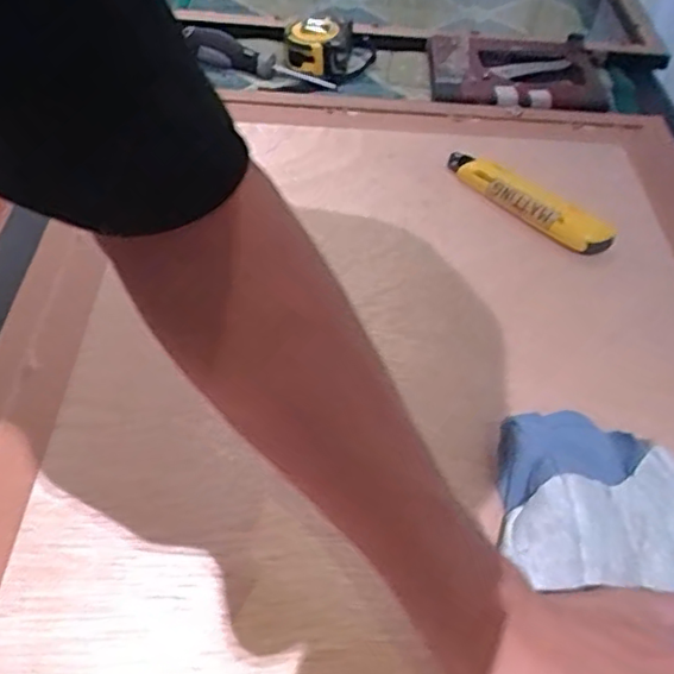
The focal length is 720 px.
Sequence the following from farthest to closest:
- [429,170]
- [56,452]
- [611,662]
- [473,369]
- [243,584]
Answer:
[429,170], [473,369], [56,452], [243,584], [611,662]

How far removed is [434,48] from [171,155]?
1.721 feet

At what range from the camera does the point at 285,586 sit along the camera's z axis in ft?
1.137

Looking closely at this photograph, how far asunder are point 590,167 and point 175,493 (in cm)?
44.3

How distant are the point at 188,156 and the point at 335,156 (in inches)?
13.42

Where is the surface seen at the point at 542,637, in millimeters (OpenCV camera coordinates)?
(73, 107, 258)

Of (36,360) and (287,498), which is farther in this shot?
(36,360)

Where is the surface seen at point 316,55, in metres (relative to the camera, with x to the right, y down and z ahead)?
(-0.020, -0.271, 0.685)

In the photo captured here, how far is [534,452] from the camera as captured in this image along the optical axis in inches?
14.48

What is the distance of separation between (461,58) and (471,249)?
0.269m

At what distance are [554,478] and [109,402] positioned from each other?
0.801 feet

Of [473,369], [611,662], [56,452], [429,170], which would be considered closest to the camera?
[611,662]

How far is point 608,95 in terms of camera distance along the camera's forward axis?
2.177ft

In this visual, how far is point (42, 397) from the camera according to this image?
407 millimetres

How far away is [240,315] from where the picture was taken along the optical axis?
25.1 cm

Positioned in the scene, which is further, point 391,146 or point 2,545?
point 391,146

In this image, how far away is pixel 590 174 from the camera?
60.0cm

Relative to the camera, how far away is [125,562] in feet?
1.145

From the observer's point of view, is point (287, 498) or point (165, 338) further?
point (287, 498)

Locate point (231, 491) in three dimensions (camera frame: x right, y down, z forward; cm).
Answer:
(-5.6, 8.2, 37.9)

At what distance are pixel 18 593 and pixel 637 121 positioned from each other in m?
0.603

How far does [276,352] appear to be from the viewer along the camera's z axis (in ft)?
0.827

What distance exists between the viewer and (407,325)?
1.558ft
